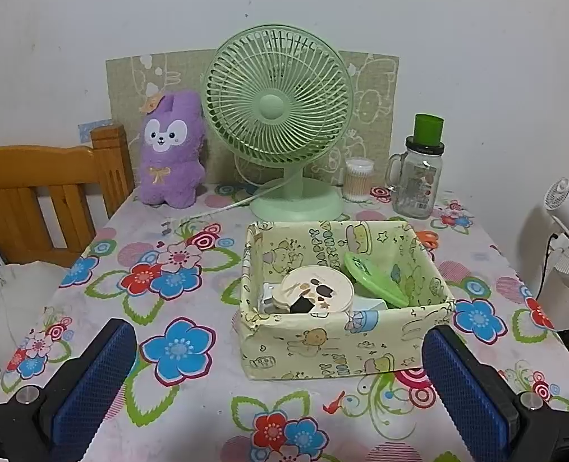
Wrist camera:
**Question:** The spot at [223, 70]: less than 55 cm from camera?
A) Yes
B) No
**Answer:** A)

**Question:** Where along the depth axis is the spot at [220, 23], counting from the camera?
A) 536 cm
B) 119 cm
C) 253 cm
D) 56 cm
**Answer:** D)

**Question:** what is distance of the spot at [507, 1] to the camera
A) 51 cm
B) 98 cm
**Answer:** A)

**Question:** Tell me: the spot at [233, 56] or the spot at [442, 411], which is nearer the camera?
A) the spot at [233, 56]
B) the spot at [442, 411]
**Answer:** B)

**Question:** distance from camera to the spot at [278, 140]?
A) 47 cm
B) 99 cm
C) 22 cm
D) 208 cm
**Answer:** A)

